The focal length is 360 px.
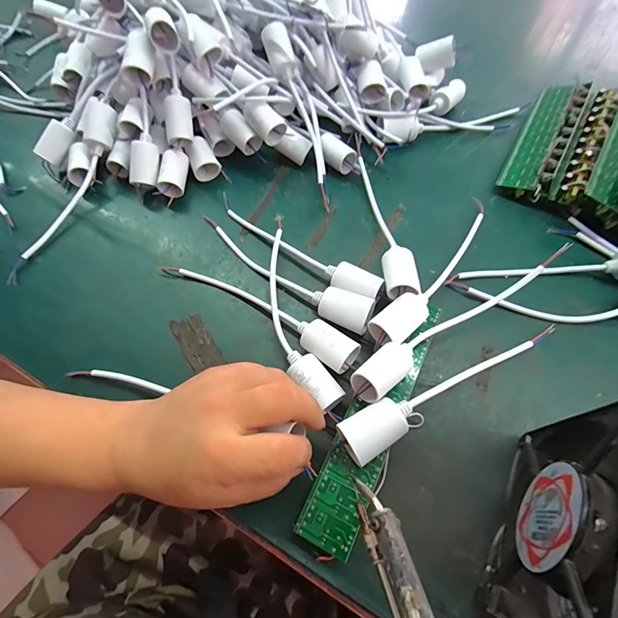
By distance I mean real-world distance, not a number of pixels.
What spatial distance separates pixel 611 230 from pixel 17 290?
60.1 centimetres

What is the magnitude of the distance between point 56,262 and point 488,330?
427mm

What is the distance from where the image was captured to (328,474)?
0.259 metres

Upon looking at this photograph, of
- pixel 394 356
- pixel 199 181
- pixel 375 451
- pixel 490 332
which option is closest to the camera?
pixel 375 451

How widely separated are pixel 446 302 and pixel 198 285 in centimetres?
23.5

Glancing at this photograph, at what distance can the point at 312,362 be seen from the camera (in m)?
0.286

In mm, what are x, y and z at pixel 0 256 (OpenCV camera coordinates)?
(-317, -54, 373)

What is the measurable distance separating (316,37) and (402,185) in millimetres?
193

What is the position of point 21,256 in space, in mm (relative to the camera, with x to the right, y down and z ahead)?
(-290, -53, 368)

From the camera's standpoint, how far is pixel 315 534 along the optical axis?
0.792 feet

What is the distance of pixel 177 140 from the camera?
0.386 m

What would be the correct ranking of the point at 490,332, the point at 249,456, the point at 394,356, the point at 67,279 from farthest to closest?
the point at 67,279 > the point at 490,332 > the point at 394,356 > the point at 249,456

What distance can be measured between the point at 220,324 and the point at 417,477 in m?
0.207

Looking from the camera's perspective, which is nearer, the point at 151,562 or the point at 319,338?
the point at 319,338

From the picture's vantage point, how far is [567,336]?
31.9 cm

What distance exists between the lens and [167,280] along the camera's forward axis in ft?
1.168

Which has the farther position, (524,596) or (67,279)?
(67,279)

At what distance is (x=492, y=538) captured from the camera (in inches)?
9.80

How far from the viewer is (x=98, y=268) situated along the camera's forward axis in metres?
0.363

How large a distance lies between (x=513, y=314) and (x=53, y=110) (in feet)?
1.997

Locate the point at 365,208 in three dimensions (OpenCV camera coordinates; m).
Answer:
(0.062, -0.109, 0.394)

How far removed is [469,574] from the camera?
242mm

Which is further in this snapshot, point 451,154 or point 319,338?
point 451,154
